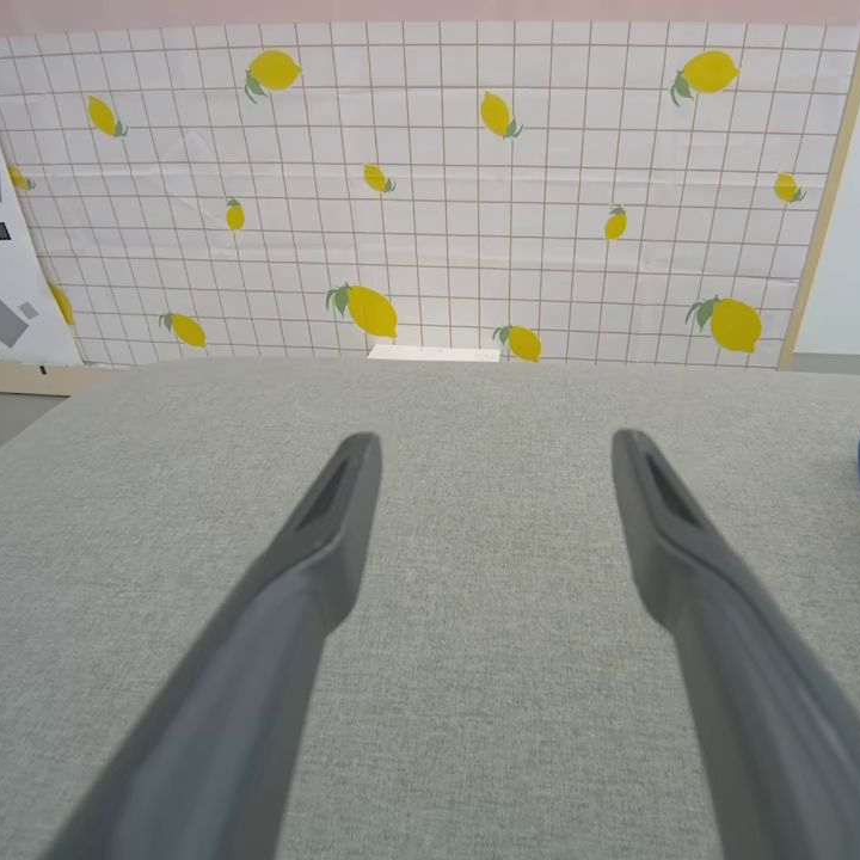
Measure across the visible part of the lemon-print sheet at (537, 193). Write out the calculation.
True size ≈ 124.1 cm
Edge pixels: (18, 193), (823, 194)
Apparent size = sqrt((823 - 18)^2 + (194 - 193)^2) = 805 px
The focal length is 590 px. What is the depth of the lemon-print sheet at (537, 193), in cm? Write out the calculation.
Depth = focal length * true size / apparent size = 590 * 124.1 / 805 = 91.0 cm
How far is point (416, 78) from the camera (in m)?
0.798
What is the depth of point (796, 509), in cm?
29.4
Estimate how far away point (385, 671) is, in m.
0.224
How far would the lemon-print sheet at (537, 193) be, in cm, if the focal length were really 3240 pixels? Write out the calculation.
Depth = focal length * true size / apparent size = 3240 * 124.1 / 805 = 499.5 cm
